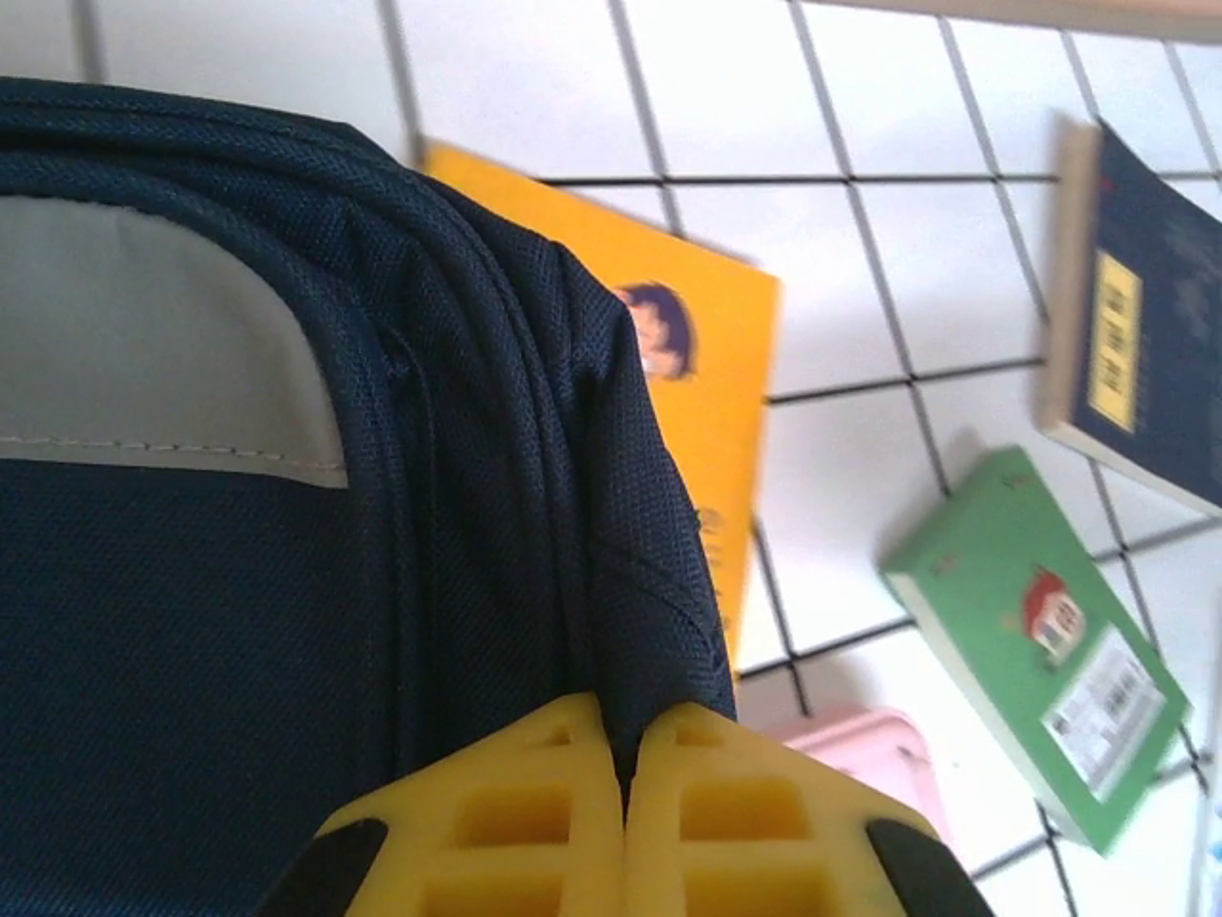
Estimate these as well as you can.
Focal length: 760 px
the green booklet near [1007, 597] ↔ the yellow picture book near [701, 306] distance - 17.3 cm.
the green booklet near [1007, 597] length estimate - 14.8 cm.
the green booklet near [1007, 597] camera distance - 30.8 cm.
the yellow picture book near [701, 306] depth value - 28.8 cm.
